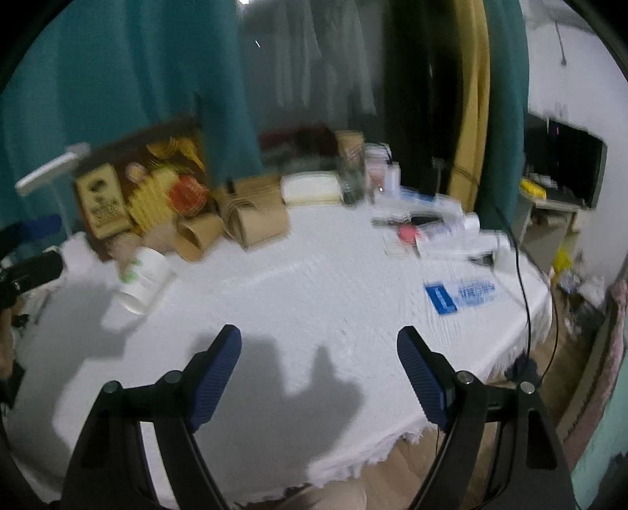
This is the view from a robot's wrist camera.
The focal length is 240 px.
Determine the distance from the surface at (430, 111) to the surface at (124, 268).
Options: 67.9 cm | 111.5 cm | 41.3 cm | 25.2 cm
111.5 cm
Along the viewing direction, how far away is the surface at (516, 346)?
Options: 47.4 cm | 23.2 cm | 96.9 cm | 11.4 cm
23.2 cm
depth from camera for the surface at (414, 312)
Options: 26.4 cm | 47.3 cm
26.4 cm
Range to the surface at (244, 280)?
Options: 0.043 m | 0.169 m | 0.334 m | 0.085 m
0.334 m
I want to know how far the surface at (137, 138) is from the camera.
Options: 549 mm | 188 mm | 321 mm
321 mm
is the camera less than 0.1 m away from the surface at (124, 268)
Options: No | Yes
No
